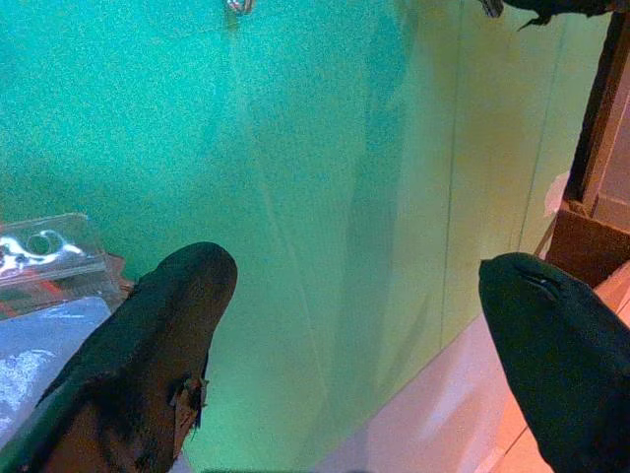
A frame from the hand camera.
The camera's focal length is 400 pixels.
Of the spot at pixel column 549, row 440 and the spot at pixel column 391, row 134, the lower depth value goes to the spot at pixel column 549, row 440.
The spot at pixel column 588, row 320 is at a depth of 2.7 inches.
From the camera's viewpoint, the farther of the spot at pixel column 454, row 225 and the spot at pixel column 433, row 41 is the spot at pixel column 454, row 225.
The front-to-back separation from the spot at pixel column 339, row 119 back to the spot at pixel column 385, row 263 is 2.5 inches.
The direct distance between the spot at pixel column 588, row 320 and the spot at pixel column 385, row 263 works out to 6.1 inches.
